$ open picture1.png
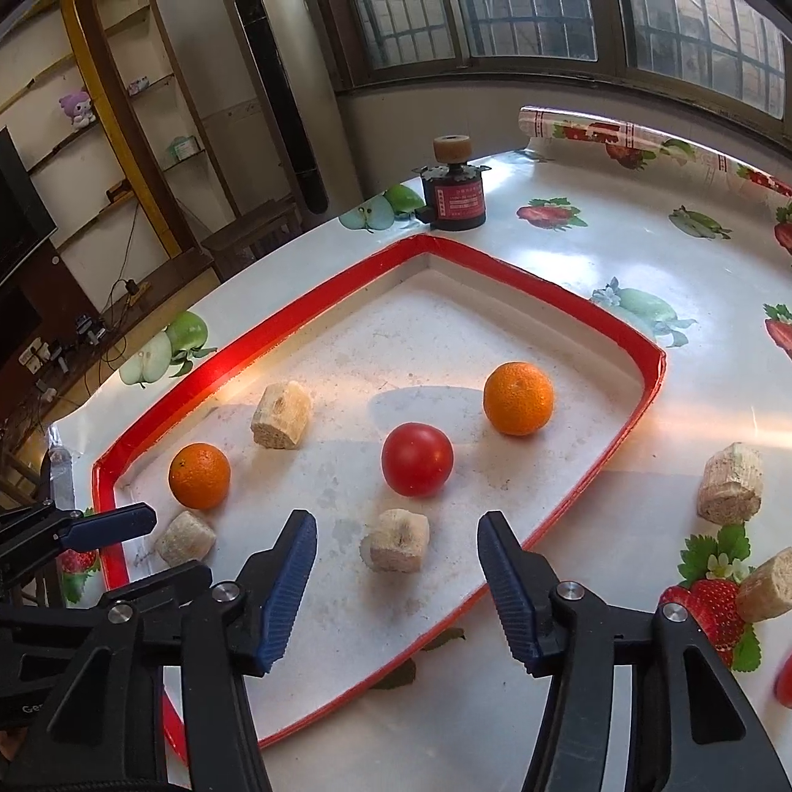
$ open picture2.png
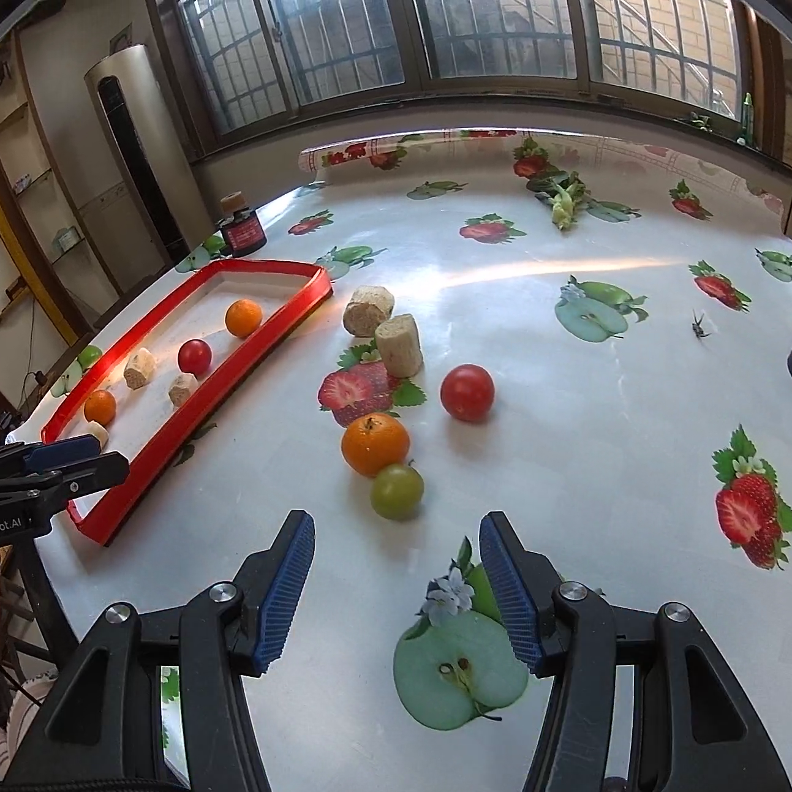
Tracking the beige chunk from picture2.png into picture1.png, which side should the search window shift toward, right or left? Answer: left
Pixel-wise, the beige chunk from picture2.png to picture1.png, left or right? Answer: left
